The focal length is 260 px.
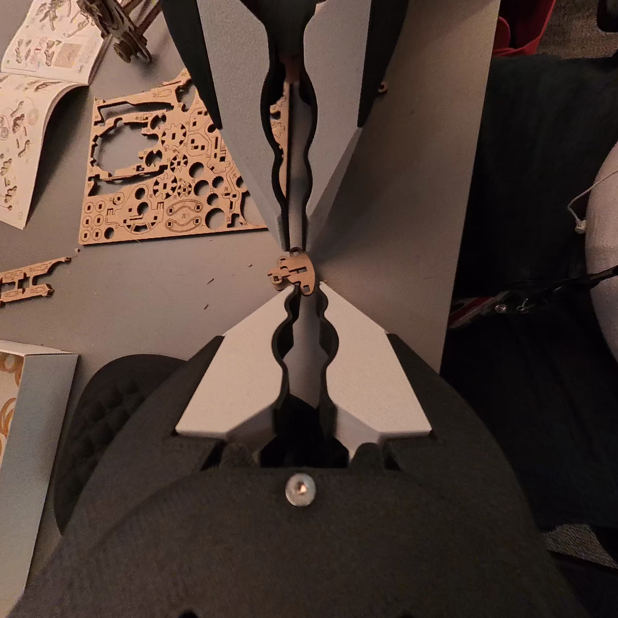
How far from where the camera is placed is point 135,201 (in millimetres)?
206

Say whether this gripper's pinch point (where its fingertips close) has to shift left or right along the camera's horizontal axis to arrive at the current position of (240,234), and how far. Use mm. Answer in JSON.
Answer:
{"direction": "left", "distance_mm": 48}

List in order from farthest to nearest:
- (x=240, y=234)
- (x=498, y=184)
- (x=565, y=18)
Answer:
(x=565, y=18)
(x=498, y=184)
(x=240, y=234)

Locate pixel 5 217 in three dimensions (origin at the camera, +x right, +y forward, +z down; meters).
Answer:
(-0.285, 0.243, -0.085)

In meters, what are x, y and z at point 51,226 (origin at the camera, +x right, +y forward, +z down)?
(-0.227, 0.229, -0.073)

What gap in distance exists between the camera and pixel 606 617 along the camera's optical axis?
0.184 meters

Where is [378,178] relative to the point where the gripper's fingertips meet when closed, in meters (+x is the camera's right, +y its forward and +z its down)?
(0.045, 0.011, -0.068)

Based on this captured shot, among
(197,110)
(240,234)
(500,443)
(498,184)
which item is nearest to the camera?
(240,234)

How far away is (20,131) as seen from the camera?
23.6 cm

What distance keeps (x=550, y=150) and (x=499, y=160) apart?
43mm

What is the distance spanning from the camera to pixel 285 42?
12.1 centimetres

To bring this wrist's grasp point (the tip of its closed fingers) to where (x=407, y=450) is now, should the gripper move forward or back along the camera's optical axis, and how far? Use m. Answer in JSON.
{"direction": "back", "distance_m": 0.093}

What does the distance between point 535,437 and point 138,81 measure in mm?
473

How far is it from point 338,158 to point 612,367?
0.959 ft

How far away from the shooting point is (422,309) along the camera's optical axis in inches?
5.76

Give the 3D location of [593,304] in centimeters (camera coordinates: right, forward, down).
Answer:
(24.3, 22.1, -0.4)

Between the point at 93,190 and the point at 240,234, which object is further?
the point at 93,190

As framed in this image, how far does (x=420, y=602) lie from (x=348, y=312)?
81 millimetres

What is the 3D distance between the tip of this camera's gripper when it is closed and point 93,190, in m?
0.215

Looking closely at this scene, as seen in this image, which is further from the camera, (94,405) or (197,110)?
(197,110)

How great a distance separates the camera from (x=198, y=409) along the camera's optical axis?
7.0 cm

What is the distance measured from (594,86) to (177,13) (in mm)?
382

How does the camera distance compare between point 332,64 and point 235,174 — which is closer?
point 332,64

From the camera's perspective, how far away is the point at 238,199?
0.183 metres

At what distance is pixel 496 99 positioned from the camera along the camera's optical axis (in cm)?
28.0

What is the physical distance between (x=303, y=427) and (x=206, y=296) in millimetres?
108

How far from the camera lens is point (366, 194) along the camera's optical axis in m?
0.164
